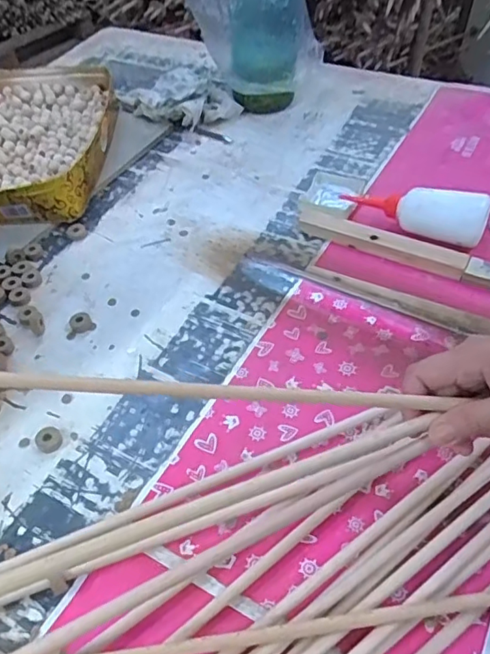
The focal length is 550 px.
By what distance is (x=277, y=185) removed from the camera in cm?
80.6

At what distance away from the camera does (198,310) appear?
25.47 inches

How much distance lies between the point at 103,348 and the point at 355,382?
0.920 ft

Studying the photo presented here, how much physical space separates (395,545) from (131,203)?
0.581 m

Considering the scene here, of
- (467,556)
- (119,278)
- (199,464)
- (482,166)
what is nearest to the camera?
(467,556)

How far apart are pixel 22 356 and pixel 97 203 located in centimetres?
29.1

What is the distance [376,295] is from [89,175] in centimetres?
43.0

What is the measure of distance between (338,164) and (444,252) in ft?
0.805

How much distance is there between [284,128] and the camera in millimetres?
921

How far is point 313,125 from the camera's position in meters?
0.907

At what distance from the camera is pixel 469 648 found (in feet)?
1.295

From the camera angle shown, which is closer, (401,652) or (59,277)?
(401,652)

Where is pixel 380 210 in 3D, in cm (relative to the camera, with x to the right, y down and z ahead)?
(16.9, -14.6, 71.6)

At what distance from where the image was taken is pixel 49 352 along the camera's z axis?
610 mm

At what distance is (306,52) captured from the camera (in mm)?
925

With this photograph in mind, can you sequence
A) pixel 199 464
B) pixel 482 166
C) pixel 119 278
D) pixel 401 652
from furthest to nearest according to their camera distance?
pixel 482 166 → pixel 119 278 → pixel 199 464 → pixel 401 652

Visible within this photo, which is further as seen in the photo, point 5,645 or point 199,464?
point 199,464

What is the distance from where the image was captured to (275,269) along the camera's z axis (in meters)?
0.686

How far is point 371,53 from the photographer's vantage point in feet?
4.685

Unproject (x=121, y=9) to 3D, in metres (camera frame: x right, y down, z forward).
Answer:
(-0.360, -0.910, 1.616)

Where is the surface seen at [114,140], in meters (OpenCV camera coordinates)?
(-0.216, -0.307, 0.913)

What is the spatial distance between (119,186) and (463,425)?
628 millimetres
